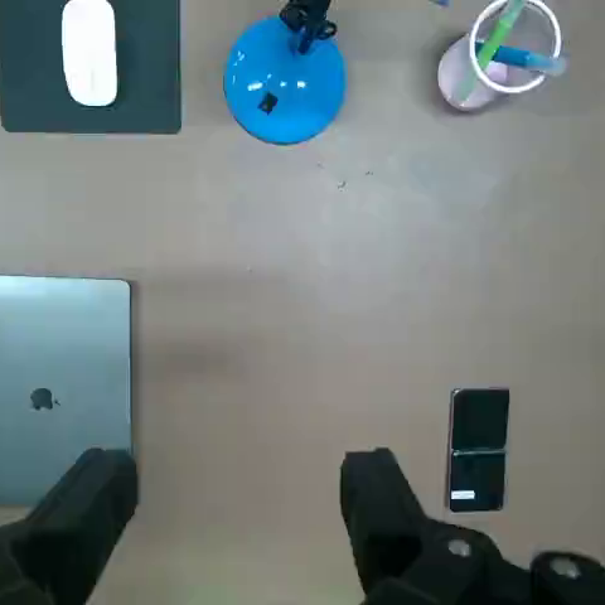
1. For my lab report, what is the width of the black phone? A rough figure will do. Reply in plain English.
3 inches
2. From where this photo was taken, how far away is the black phone? A rough figure will do. Reply in plain English.
It's 25 inches away.
